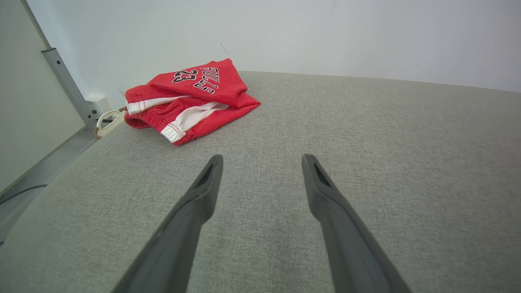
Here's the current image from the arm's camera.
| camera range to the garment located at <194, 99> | 9.5 in |
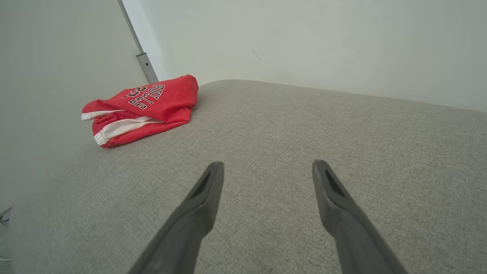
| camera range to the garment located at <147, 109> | 12.8 in |
